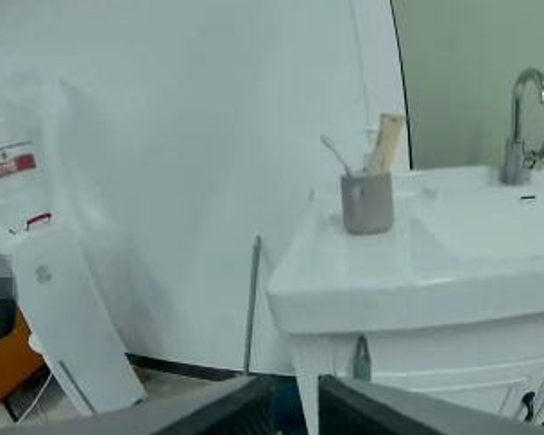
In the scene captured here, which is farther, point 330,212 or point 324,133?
point 324,133

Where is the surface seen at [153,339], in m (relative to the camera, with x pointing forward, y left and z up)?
(1.187, 0.584, -0.576)

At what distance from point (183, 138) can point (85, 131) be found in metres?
0.497

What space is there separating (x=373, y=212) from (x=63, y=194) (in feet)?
4.348

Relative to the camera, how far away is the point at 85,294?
3.098 ft

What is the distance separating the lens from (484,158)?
0.690 meters

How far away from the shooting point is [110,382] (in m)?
0.967

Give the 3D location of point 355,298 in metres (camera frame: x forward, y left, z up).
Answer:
(0.230, -0.075, -0.072)

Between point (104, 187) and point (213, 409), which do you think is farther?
point (104, 187)

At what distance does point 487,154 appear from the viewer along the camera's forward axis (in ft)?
2.245

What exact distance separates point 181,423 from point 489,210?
66.7cm

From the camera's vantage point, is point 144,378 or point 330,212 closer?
point 330,212

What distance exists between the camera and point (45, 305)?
813mm

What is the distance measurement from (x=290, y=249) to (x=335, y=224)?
16.7cm

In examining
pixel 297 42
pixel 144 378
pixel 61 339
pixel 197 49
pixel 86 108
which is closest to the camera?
pixel 297 42

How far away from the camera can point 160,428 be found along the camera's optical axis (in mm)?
58

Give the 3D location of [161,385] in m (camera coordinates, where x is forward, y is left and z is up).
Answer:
(1.159, 0.561, -0.820)

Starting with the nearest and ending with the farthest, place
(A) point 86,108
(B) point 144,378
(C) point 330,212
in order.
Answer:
(C) point 330,212 → (A) point 86,108 → (B) point 144,378

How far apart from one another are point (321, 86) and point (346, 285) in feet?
1.977

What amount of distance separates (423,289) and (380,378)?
6.28 inches

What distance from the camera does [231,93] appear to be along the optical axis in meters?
0.757

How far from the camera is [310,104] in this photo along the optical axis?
69.7 centimetres

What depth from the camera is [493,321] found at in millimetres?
231
